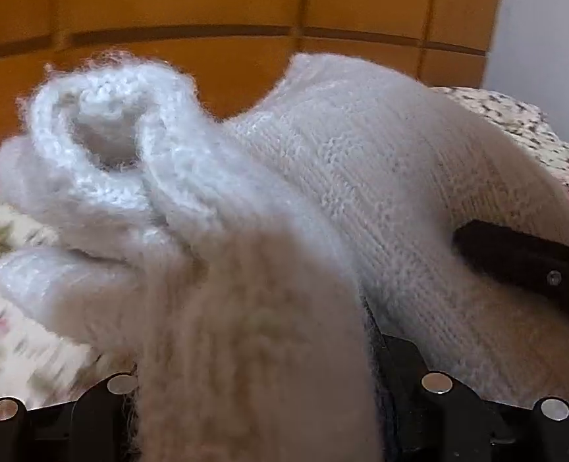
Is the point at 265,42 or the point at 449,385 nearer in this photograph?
the point at 449,385

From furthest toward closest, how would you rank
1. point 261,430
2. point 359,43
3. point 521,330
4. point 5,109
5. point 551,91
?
point 551,91, point 359,43, point 5,109, point 521,330, point 261,430

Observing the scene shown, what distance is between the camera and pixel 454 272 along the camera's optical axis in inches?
4.57

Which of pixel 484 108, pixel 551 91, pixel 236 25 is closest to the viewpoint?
pixel 236 25

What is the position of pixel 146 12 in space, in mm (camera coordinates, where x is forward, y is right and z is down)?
(450, -180, -282)

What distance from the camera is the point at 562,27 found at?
830 millimetres

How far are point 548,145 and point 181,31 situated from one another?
31.12 inches

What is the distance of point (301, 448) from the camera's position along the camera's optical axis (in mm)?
68

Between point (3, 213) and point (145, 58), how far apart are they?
29.0cm

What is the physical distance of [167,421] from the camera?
0.234 ft

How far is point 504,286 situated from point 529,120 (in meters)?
0.900

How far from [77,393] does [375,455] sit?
191 mm

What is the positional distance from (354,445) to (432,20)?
958 millimetres

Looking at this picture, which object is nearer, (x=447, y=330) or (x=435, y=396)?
(x=435, y=396)

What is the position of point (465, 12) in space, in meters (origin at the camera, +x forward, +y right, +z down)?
(0.866, 0.476, -0.560)

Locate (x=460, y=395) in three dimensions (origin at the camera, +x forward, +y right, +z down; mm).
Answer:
(77, 38, 36)

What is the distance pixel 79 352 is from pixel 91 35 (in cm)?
39.4

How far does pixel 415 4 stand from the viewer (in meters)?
0.746

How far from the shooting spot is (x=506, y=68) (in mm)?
1023

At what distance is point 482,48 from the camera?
1.002 m

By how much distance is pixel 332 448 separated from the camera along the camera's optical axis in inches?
2.80

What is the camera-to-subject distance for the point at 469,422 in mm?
68

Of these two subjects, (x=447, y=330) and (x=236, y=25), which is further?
(x=236, y=25)
